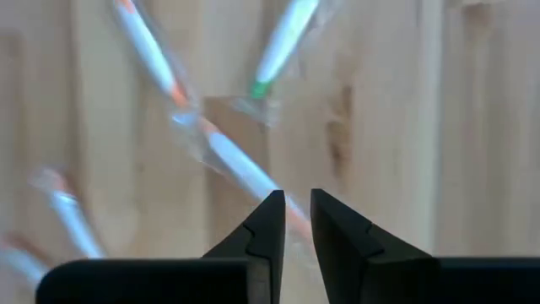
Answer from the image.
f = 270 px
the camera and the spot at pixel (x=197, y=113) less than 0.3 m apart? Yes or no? yes
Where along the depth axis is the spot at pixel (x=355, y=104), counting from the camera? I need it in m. It's 0.151 m away.
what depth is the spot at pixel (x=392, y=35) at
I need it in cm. Looks like 14.4 cm.
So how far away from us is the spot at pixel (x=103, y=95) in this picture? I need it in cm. Maybe 17.8 cm.
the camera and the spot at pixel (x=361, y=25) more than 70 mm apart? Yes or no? yes
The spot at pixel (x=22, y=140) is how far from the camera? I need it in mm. It's 192 mm away.
